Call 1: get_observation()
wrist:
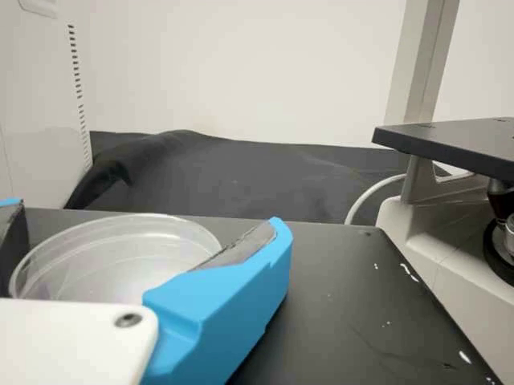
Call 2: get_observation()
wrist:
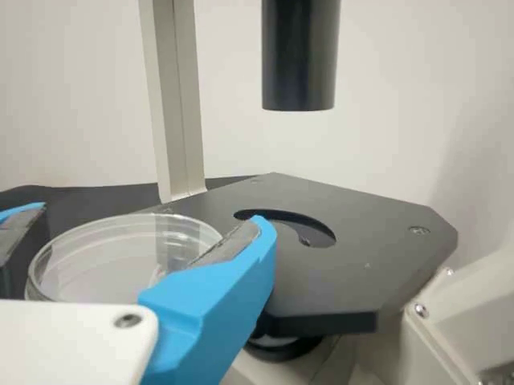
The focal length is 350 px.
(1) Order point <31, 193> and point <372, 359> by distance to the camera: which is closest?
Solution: point <372, 359>
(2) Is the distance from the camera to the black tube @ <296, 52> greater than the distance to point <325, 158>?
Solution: nope
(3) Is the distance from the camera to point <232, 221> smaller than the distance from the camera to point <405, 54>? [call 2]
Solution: yep
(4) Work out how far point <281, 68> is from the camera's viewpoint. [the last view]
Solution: 204 mm
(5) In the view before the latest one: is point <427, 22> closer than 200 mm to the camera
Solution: nope
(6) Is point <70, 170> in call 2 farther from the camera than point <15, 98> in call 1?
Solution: yep
